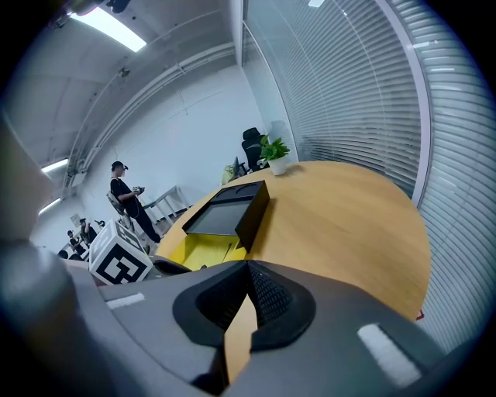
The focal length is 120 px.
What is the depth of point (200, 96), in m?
1.809
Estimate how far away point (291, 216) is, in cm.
32.4
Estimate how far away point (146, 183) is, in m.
2.496
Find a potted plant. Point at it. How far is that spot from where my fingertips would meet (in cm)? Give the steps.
Where the fingertips would meet: pixel (241, 254), depth ≈ 10.7 cm
Potted plant: pixel (274, 152), depth ≈ 58.0 cm
Forward = object depth - fingertip depth = 58.0 - 10.7 = 47.3 cm
Right of the fingertips ≈ 14.5 cm
Down from the fingertips ≈ -29.9 cm
Straight-line distance = √(forward² + right² + down²) = √(47.3² + 14.5² + (-29.9)²) = 57.8 cm
